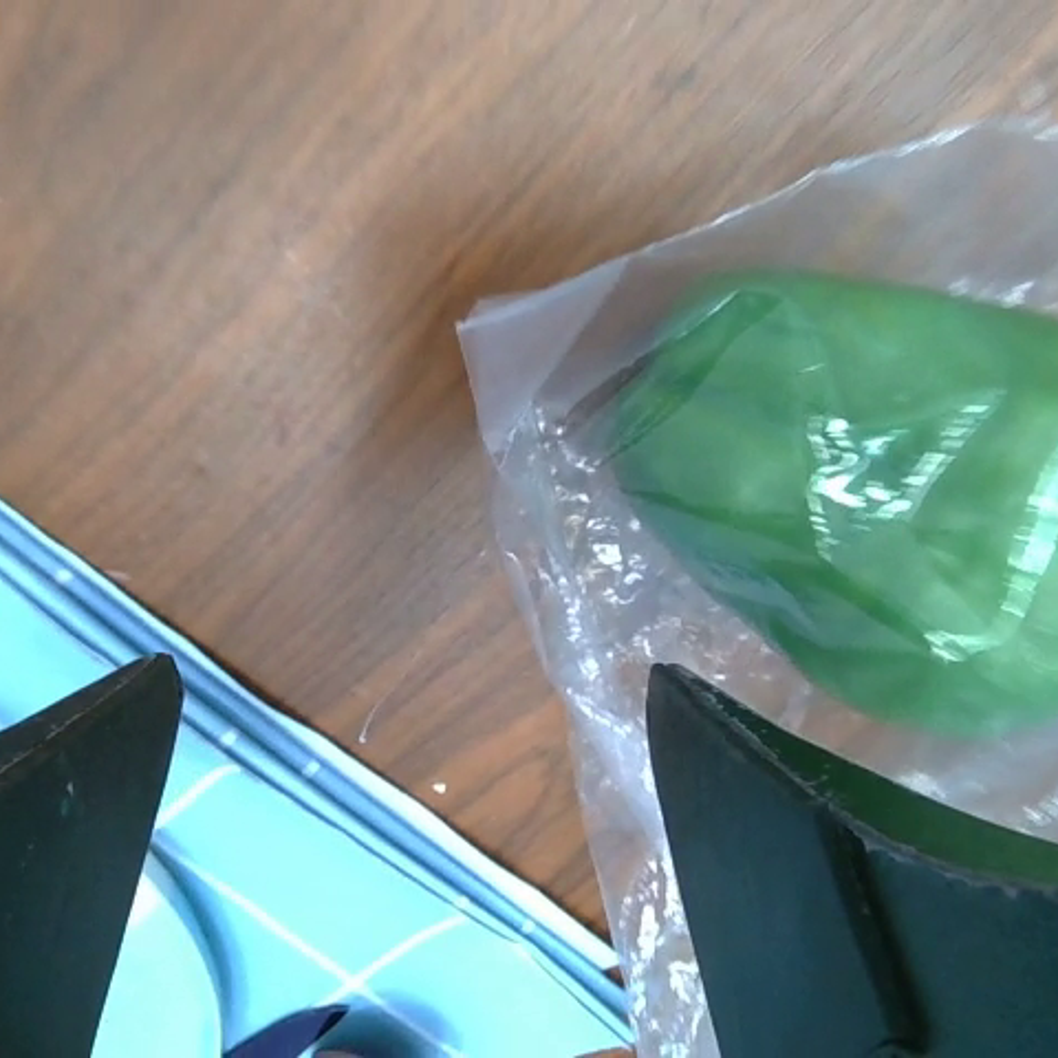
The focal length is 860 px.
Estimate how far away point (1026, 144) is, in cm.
16.3
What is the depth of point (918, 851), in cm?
7.3
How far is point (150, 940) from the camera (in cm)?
25.9
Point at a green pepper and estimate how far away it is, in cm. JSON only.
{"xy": [895, 472], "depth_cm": 17.2}
